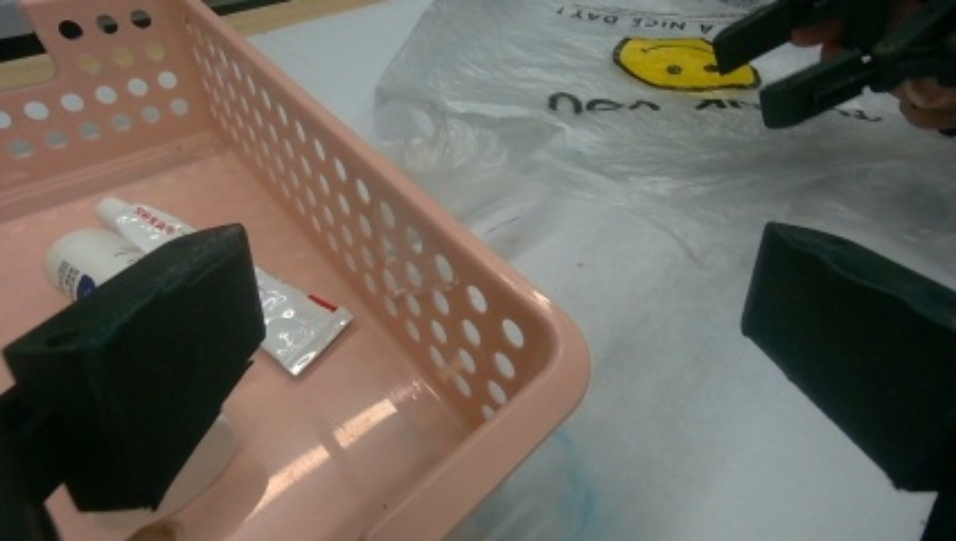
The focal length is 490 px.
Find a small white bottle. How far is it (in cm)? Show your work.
Position in the image: (91, 253)
Opposite edges: (50, 283), (119, 236)
Size in pixels = √((119 − 50)² + (283 − 236)²) = 83 px
Real size ≈ 3.1 cm
Distance from the camera = focal length × real size ÷ size in pixels = 490 × 3.1 ÷ 83 = 18.3 cm
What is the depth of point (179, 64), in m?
0.263
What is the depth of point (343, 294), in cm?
22.2
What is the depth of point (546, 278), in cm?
23.9
